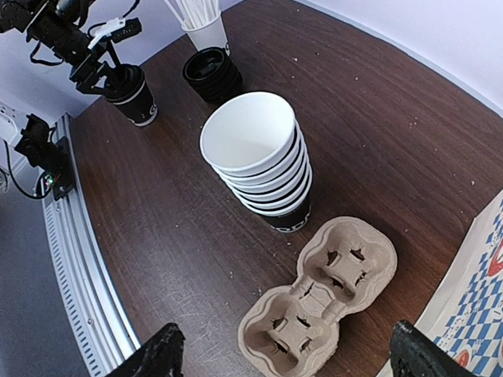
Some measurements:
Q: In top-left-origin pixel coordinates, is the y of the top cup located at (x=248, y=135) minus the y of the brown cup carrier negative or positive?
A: negative
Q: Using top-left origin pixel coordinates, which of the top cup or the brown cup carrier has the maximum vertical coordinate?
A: the brown cup carrier
